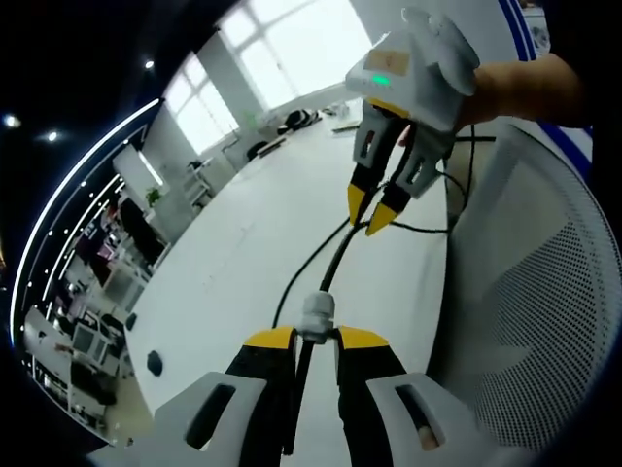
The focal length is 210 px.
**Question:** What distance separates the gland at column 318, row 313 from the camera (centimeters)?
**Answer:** 11 cm

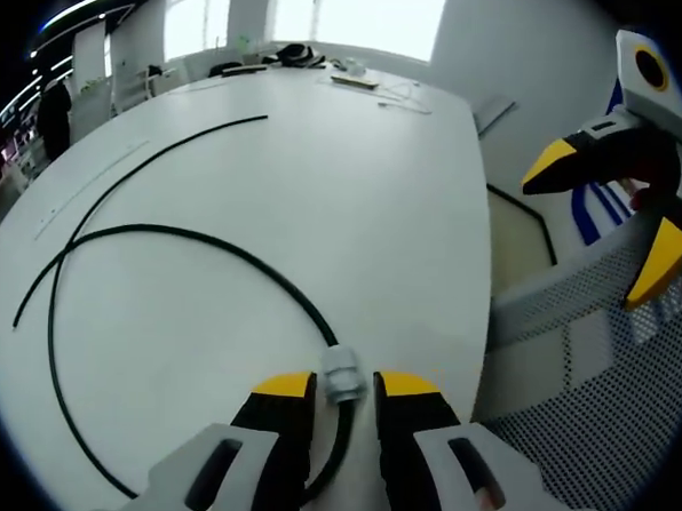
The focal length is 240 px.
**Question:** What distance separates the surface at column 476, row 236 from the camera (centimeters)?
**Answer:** 23 cm

